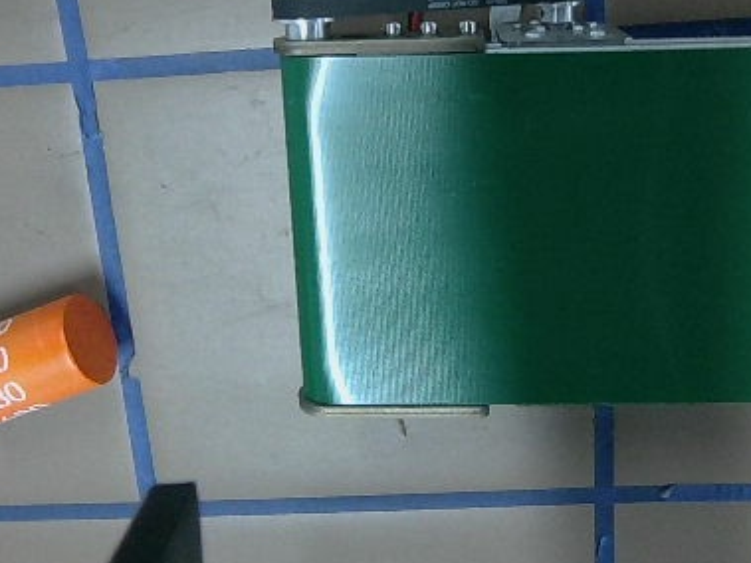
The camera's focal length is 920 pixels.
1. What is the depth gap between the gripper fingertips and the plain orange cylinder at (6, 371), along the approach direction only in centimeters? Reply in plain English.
Estimated 26 centimeters.
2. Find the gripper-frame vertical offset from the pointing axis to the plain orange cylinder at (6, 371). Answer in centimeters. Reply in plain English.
You'd move 7 centimeters down.
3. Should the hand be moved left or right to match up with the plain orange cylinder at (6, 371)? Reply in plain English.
Easy: left.
